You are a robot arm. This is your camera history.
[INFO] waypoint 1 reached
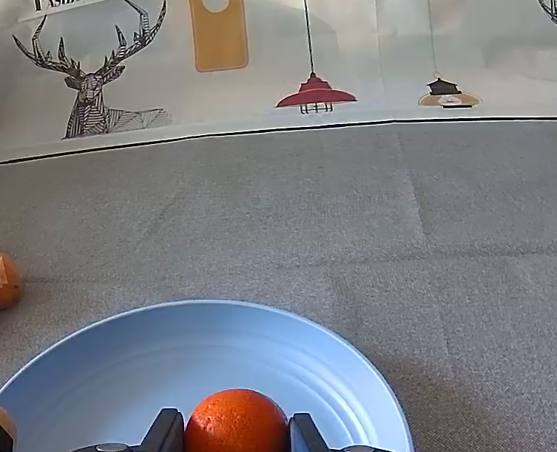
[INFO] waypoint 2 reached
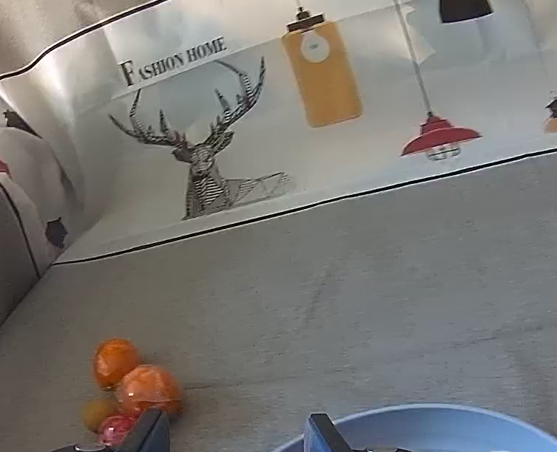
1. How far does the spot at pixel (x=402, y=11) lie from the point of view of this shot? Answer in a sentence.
The image puts the spot at pixel (x=402, y=11) at a depth of 53.4 centimeters.
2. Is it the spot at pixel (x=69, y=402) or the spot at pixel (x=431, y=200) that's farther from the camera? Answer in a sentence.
Ranking the spot at pixel (x=69, y=402) and the spot at pixel (x=431, y=200) by depth, the farther comes out as the spot at pixel (x=431, y=200).
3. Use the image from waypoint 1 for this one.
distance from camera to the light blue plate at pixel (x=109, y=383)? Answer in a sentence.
The image puts the light blue plate at pixel (x=109, y=383) at a depth of 26.2 centimeters.
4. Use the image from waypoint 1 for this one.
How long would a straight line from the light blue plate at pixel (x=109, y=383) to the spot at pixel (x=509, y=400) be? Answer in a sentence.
Taking depth into account, the light blue plate at pixel (x=109, y=383) and the spot at pixel (x=509, y=400) are 19.8 centimeters apart.
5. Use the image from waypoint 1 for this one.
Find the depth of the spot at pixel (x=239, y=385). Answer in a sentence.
The camera sees the spot at pixel (x=239, y=385) at a depth of 26.0 centimeters.
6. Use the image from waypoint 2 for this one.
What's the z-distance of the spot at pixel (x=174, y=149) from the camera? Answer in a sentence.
The camera depth at the spot at pixel (x=174, y=149) is 62.9 centimeters.
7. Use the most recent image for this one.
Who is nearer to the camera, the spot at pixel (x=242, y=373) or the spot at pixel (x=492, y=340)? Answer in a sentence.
Comparing the spot at pixel (x=242, y=373) with the spot at pixel (x=492, y=340), the nearer to the camera is the spot at pixel (x=492, y=340).
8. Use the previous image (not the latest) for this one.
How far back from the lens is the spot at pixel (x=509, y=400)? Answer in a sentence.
The camera sees the spot at pixel (x=509, y=400) at a depth of 23.8 centimeters.
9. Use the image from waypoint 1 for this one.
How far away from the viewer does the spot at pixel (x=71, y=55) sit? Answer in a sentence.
Measured from the camera, the spot at pixel (x=71, y=55) is 60.8 centimeters away.
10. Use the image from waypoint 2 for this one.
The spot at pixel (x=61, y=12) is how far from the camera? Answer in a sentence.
Looking through the camera, the spot at pixel (x=61, y=12) is about 58.8 centimeters away.
